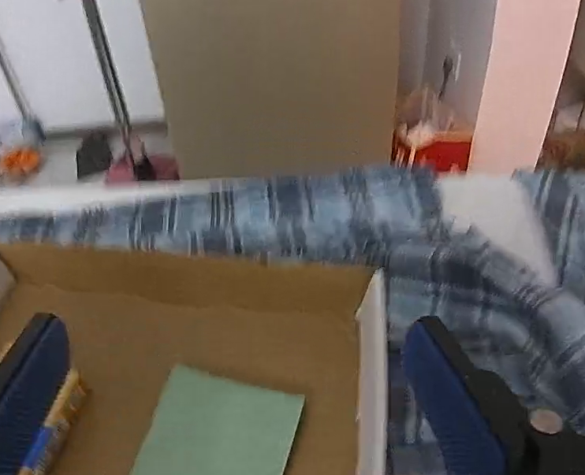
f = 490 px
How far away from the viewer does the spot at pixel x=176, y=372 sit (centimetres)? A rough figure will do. 24 cm
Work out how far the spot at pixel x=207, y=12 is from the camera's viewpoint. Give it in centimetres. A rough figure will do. 86 cm
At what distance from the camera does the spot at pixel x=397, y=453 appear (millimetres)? 226 mm
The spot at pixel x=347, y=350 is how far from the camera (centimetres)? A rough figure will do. 26 cm
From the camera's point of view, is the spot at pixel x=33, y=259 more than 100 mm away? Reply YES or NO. YES
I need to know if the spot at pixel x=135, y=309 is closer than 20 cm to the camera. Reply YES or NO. NO
